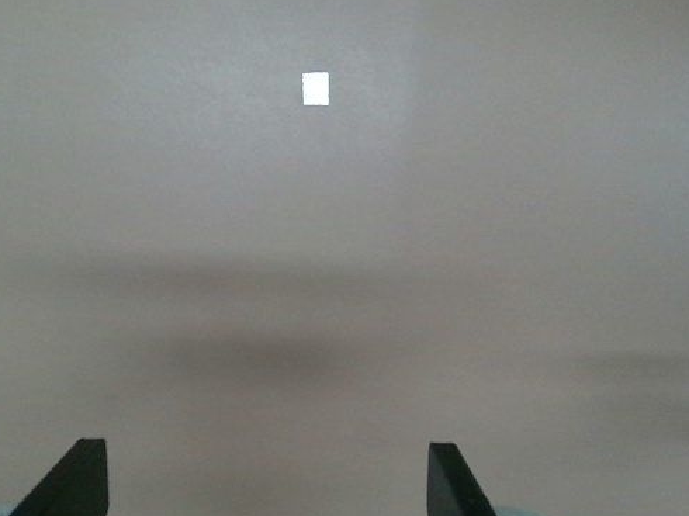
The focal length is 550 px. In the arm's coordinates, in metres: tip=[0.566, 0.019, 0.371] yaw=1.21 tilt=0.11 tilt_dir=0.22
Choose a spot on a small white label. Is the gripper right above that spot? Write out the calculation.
Small white label: at (317, 82)
Spot straight below the gripper: (269, 240)
Offset right in the picture ~ 0.049 m
Offset up in the picture ~ 0.151 m
Picture right, in the arm's axes = (cos(yaw), sin(yaw)) = (cos(1.21), sin(1.21)) = (0.353, 0.936)
Picture up, in the arm's axes = (-sin(yaw), cos(yaw)) = (-0.936, 0.353)
Move = offset right * picture right + offset up * picture up = 0.049 * (0.353, 0.936) + 0.151 * (-0.936, 0.353) = (-0.124, 0.099) m
Goal = tip + move = (0.566, 0.019) + (-0.124, 0.099) = (0.442, 0.118) m
Distance to move = sqrt((-0.124)**2 + 0.099**2) = 0.159 m
Lined up (within 0.02 m)? 0.159 >= 0.02, so no
